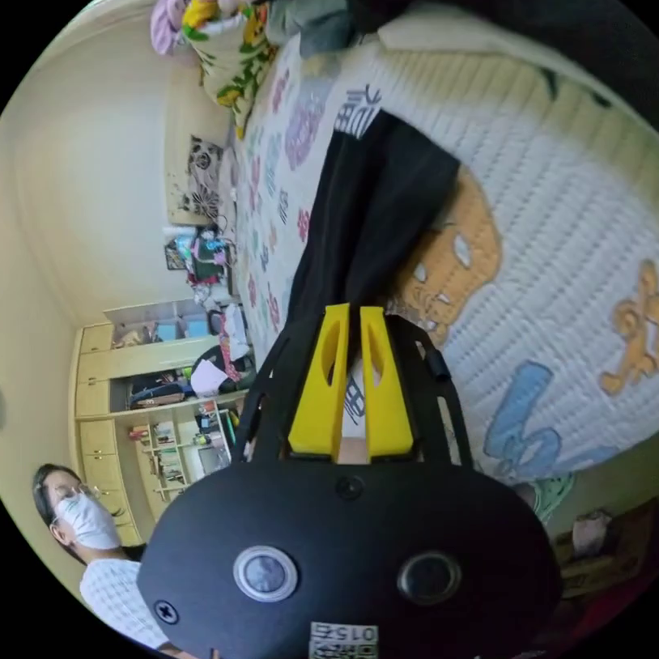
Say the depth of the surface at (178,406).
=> 2.395 meters, roughly.
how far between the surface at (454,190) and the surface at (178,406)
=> Close to 3.155 meters.
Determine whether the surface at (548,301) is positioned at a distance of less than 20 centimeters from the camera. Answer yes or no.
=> yes
